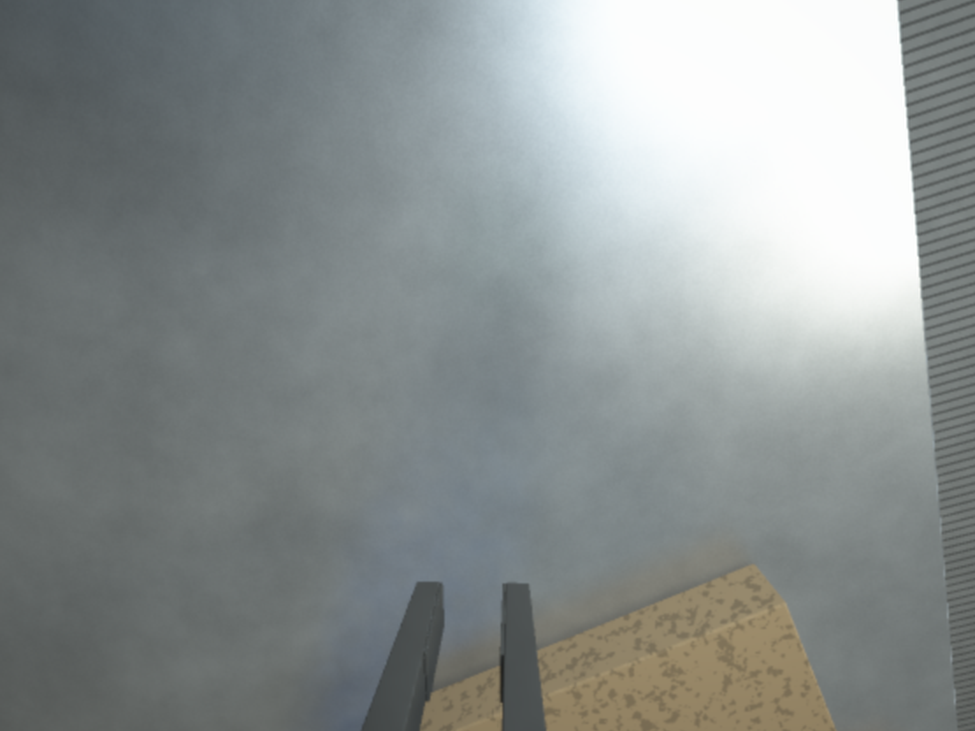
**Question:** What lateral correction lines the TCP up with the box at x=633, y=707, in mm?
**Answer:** right 59 mm

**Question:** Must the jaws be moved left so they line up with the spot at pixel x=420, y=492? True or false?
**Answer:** true

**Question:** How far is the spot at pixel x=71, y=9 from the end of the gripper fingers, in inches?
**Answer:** about 8.7 in

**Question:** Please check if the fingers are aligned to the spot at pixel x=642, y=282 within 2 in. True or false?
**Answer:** false

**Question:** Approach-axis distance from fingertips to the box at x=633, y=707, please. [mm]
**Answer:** about 52 mm

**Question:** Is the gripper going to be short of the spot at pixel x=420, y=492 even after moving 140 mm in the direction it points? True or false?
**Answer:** false

